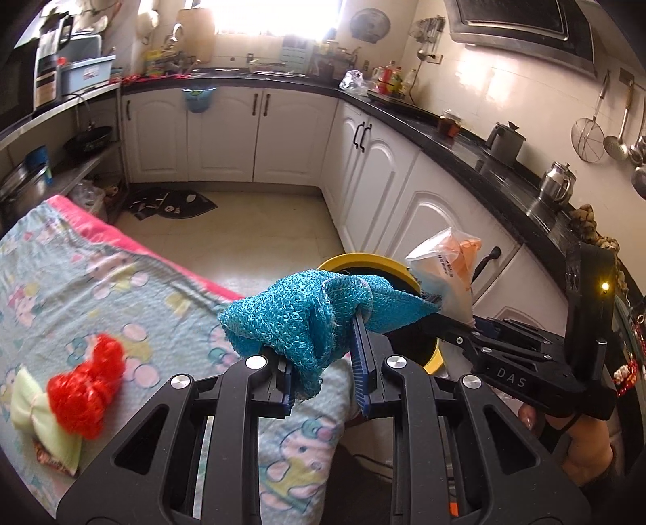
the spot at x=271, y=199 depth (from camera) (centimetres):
150
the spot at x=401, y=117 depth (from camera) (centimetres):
68
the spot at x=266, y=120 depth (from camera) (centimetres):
117
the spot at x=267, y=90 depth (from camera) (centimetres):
105
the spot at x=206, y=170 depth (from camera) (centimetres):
130
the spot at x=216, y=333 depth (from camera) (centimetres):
26
